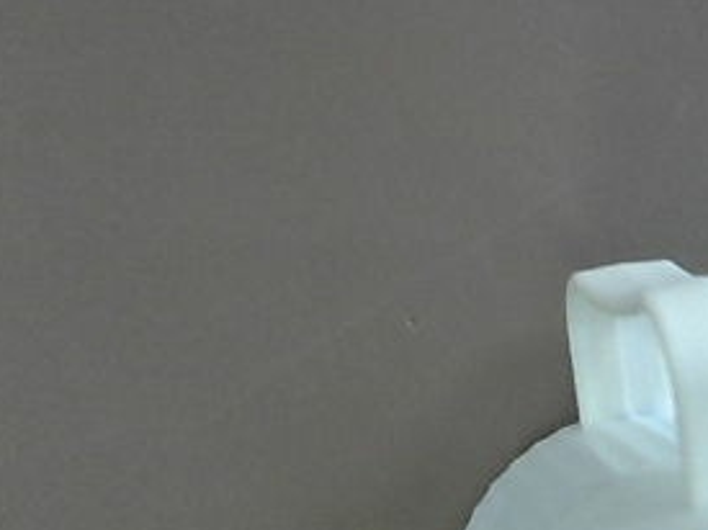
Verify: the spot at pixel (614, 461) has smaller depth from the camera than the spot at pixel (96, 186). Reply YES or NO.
YES

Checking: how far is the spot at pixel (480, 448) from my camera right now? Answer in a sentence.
The spot at pixel (480, 448) appears at a camera distance of 9.1 inches.

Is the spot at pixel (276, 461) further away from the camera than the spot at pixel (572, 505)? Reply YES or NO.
YES

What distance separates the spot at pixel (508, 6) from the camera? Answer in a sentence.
The camera sees the spot at pixel (508, 6) at a depth of 9.1 inches.

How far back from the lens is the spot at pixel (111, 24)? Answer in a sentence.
The distance from the camera to the spot at pixel (111, 24) comes out to 9.1 inches.

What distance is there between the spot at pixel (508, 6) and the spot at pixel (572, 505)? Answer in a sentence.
The estimated distance from the spot at pixel (572, 505) to the spot at pixel (508, 6) is 3.9 inches.

